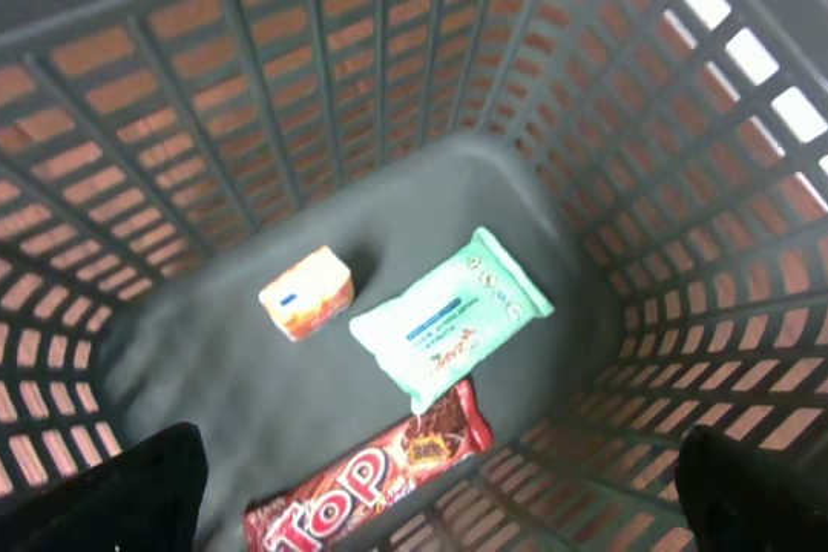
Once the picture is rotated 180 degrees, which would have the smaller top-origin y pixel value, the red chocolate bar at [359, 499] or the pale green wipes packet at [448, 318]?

The red chocolate bar.

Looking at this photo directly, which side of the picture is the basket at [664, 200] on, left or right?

Right.

